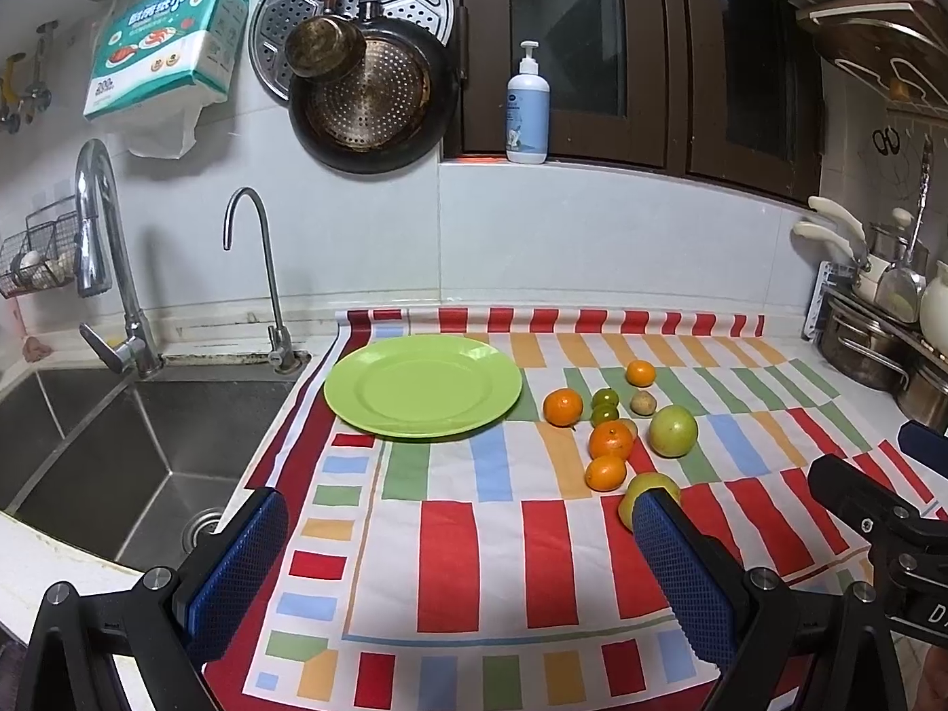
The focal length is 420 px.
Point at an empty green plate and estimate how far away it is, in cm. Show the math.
Pixel: (422, 392)
Endpoints: (324, 390), (523, 384)
Size in pixels = sqrt((523 - 324)^2 + (390 - 384)^2) = 199 px
Actual size ≈ 22.0 cm
Distance from the camera = focal length * actual size / size in pixels = 420 * 22.0 / 199 = 46.4 cm
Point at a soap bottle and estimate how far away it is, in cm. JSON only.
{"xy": [527, 107], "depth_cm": 48.7}
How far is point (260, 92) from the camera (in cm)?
45.2
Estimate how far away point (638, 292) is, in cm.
61.8
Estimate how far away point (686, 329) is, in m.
0.619
